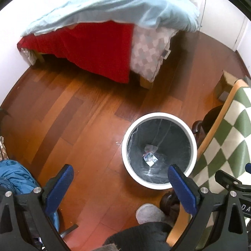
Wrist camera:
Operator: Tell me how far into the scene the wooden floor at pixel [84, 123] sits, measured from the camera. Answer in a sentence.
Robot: From where the picture was taken, the wooden floor at pixel [84, 123] is about 69.4 centimeters away.
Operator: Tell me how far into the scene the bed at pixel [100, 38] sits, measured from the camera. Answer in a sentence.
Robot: From where the picture was taken, the bed at pixel [100, 38] is about 48.0 centimeters away.
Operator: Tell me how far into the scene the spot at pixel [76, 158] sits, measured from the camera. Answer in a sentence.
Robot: From where the picture was taken, the spot at pixel [76, 158] is about 61.1 centimeters away.
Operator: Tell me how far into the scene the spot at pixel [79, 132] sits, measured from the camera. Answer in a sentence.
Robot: From where the picture was taken, the spot at pixel [79, 132] is about 67.4 centimeters away.
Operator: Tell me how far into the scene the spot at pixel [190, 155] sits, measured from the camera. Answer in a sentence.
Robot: From where the picture was taken, the spot at pixel [190, 155] is about 34.4 centimeters away.
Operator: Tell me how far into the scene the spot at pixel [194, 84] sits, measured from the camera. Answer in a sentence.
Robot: From where the picture was taken, the spot at pixel [194, 84] is about 78.8 centimeters away.
